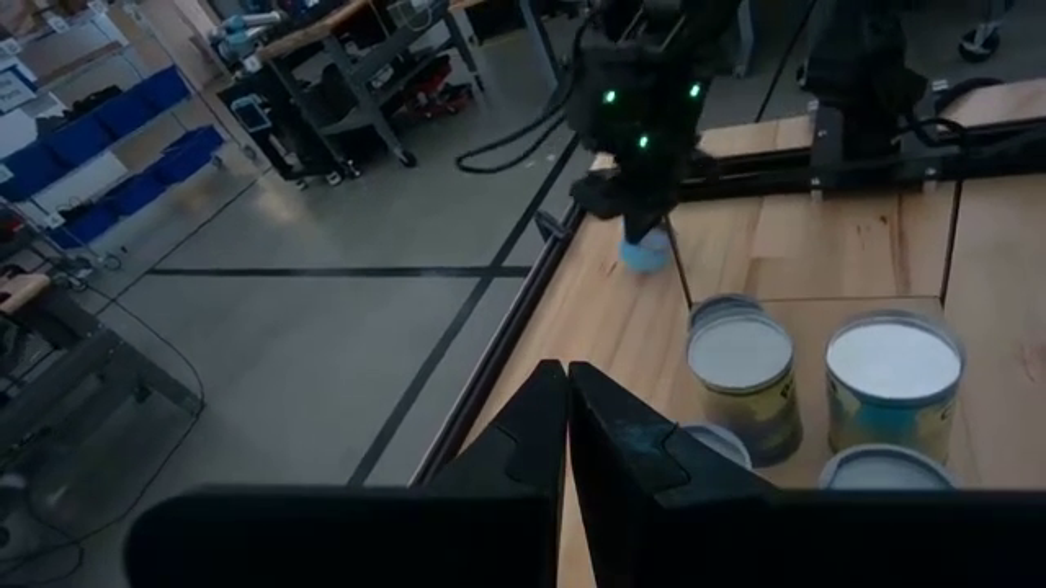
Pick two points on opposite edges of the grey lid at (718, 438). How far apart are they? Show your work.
Actual span ~ 3.8 cm
Opposite edges: (694, 424), (749, 457)
Span in the image = sqrt((749 - 694)**2 + (457 - 424)**2) = 64 px
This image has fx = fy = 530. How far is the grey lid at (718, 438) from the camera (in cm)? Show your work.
Depth = focal length * actual span / span in the image = 530 * 3.8 / 64 = 31.5 cm
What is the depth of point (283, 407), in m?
2.388
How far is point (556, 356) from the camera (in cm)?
63.0
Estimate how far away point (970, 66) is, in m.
2.229
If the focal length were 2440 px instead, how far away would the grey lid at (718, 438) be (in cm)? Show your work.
Depth = focal length * actual span / span in the image = 2440 * 3.8 / 64 = 144.9 cm
